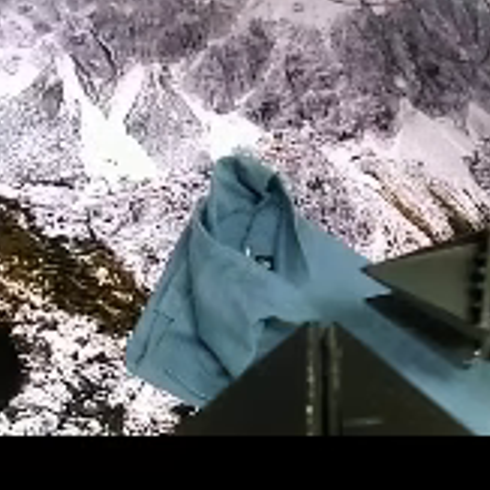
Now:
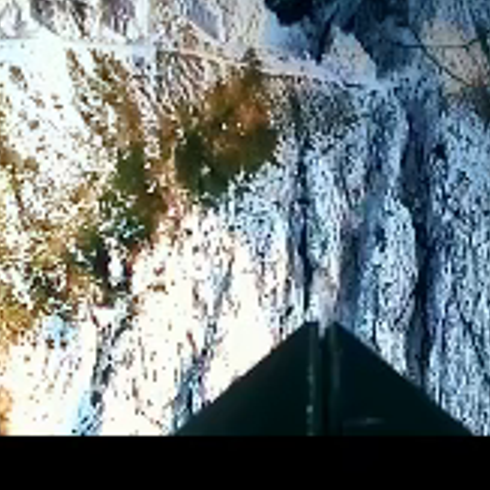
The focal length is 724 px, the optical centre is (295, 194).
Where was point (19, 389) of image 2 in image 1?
out of view
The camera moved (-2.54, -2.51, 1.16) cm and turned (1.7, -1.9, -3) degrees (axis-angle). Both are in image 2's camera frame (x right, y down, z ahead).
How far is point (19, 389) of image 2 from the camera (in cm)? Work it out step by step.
In image 1: out of view, so can't triangulate
Depth ≈ 44.1 cm
